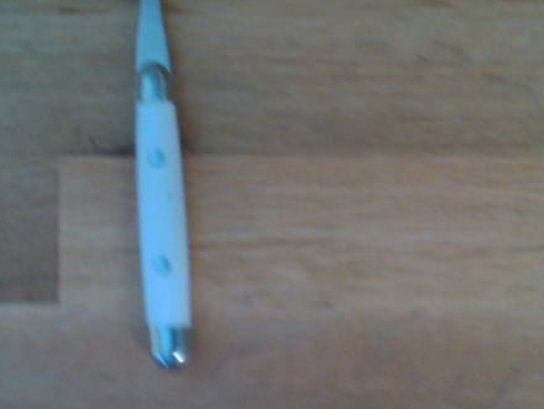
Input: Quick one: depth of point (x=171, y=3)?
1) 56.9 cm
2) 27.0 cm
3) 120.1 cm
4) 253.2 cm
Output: 2)
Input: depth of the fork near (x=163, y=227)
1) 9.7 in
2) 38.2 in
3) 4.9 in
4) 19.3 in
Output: 1)
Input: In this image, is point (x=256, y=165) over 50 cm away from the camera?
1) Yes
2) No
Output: 2)
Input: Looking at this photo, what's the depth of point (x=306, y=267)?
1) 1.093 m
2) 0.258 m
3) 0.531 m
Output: 2)
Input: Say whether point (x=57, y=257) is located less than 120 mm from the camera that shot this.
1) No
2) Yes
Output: 1)
